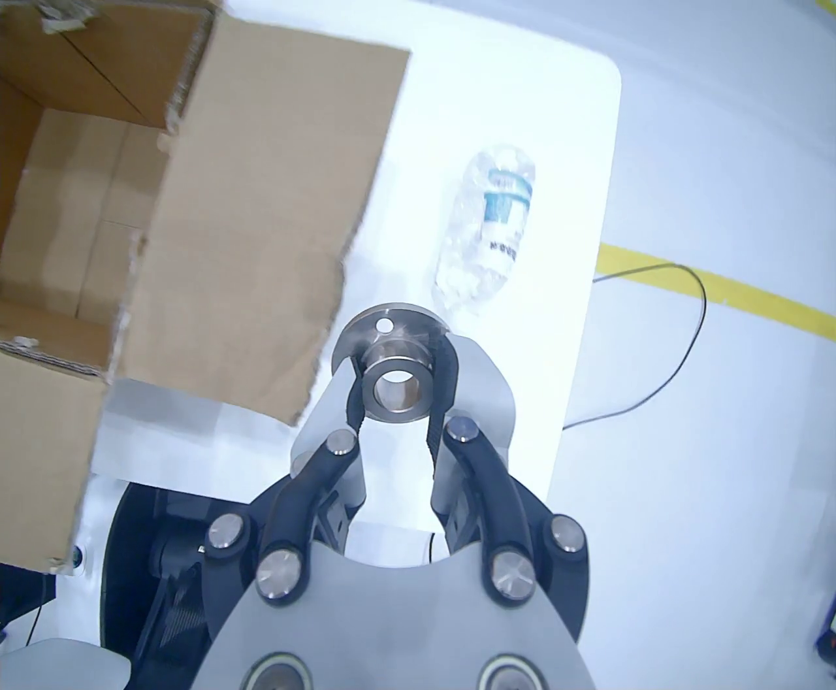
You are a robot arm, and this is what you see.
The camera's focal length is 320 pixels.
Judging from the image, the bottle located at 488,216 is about 16.4 cm long.
